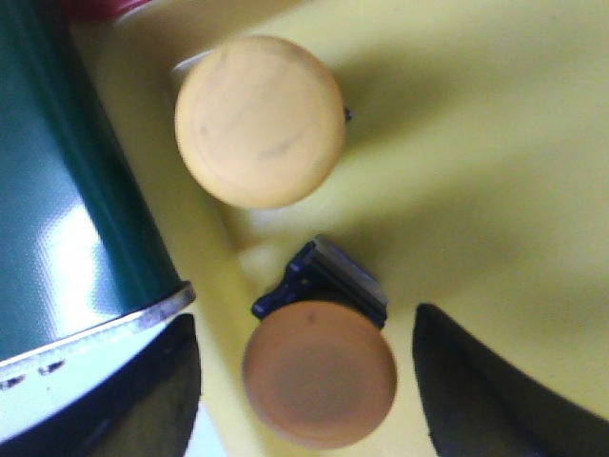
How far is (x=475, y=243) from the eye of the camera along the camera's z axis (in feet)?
0.609

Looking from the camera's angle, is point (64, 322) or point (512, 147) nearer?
point (64, 322)

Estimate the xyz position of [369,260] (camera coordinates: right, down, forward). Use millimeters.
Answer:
(28, 17, 189)

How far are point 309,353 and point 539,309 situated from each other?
0.390ft

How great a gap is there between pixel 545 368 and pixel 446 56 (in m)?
0.130

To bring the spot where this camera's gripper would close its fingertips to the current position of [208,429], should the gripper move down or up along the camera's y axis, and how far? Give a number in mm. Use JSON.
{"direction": "down", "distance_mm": 58}

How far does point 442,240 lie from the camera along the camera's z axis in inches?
7.33

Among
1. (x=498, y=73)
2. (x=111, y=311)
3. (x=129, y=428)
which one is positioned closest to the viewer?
(x=129, y=428)

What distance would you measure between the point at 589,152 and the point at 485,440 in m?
0.142

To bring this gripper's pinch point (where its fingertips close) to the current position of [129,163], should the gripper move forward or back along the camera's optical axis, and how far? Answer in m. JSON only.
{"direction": "forward", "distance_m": 0.022}

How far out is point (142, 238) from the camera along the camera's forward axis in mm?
128

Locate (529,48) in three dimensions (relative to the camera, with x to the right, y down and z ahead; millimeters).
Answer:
(84, -62, 174)

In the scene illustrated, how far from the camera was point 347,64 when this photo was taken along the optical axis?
0.586 feet

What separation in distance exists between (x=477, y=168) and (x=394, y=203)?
0.111 ft

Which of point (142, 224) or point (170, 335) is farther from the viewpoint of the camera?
point (142, 224)

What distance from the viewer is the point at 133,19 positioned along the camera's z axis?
153 millimetres

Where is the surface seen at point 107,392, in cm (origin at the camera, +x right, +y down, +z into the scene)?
(-3.2, 2.9, 7.9)

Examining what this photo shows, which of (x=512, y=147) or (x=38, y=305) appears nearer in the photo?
(x=38, y=305)

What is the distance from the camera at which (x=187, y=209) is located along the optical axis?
0.169m

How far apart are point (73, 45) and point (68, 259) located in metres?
0.058

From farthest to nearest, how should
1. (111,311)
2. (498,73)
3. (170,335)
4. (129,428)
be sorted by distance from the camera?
(498,73)
(111,311)
(170,335)
(129,428)

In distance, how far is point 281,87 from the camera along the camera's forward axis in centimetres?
10.5

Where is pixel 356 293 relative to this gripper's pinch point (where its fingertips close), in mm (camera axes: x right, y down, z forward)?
(15, -7, 36)

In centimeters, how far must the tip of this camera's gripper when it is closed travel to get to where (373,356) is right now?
1.5

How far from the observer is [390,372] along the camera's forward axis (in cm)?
11.5

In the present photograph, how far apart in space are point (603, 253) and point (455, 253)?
0.056 m

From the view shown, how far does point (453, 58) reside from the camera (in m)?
0.176
